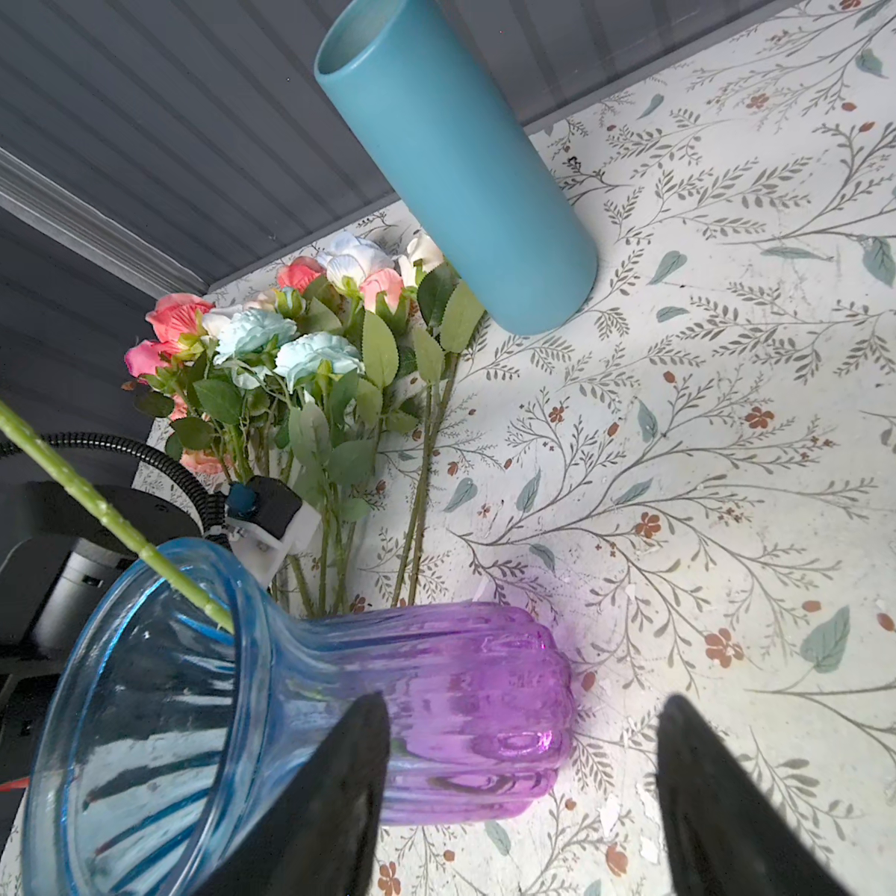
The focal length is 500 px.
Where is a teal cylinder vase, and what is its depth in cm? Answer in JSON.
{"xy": [431, 119], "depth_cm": 26.7}
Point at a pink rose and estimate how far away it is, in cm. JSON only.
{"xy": [177, 312], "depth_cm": 54.4}
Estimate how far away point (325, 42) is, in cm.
27.7
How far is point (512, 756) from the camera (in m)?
0.239
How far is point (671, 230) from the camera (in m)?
0.385
